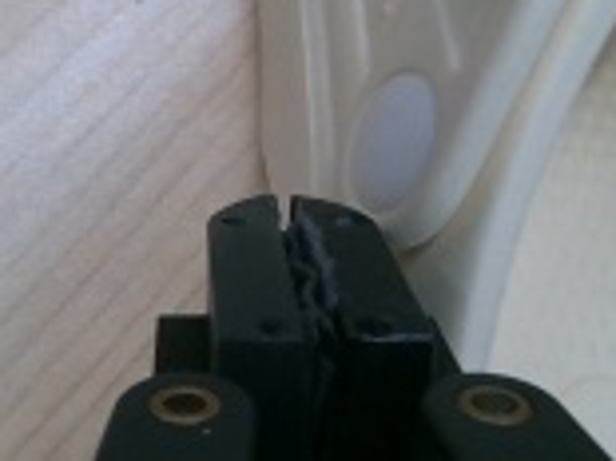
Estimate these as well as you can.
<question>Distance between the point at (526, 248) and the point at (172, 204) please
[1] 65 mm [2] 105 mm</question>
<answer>[1] 65 mm</answer>
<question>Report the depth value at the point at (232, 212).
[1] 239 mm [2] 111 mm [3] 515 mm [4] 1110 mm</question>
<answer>[2] 111 mm</answer>
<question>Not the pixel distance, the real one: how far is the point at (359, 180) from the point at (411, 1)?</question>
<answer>22 mm.</answer>
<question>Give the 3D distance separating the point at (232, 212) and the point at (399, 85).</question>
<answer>26 mm.</answer>
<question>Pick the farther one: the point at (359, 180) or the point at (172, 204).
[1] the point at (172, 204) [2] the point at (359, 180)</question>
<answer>[1] the point at (172, 204)</answer>
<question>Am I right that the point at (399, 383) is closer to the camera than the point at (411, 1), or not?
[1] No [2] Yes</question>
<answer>[2] Yes</answer>
